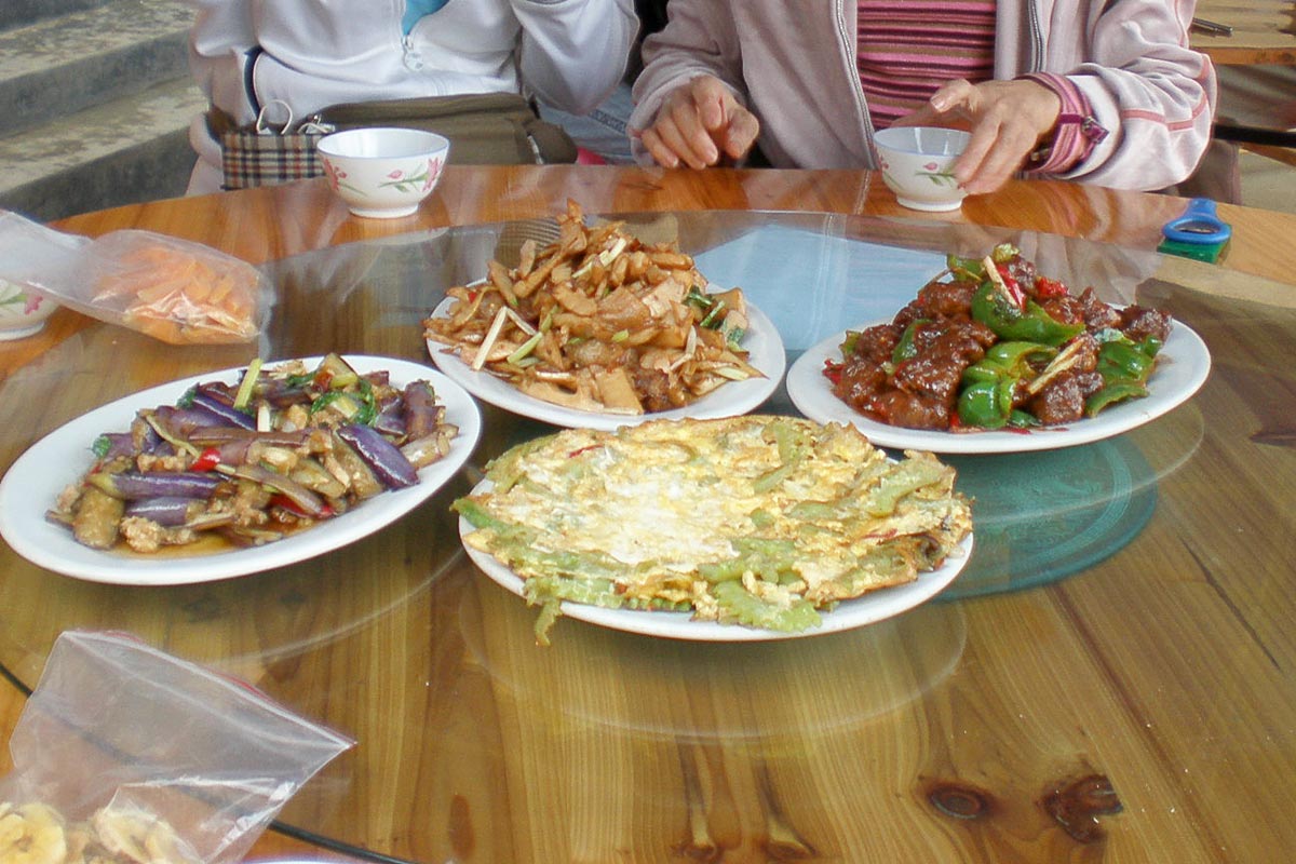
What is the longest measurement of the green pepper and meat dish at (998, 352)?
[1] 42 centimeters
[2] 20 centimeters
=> [2]
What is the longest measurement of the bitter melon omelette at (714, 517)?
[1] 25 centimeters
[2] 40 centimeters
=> [1]
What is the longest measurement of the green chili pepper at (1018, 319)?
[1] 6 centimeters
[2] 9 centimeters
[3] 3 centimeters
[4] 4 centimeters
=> [1]
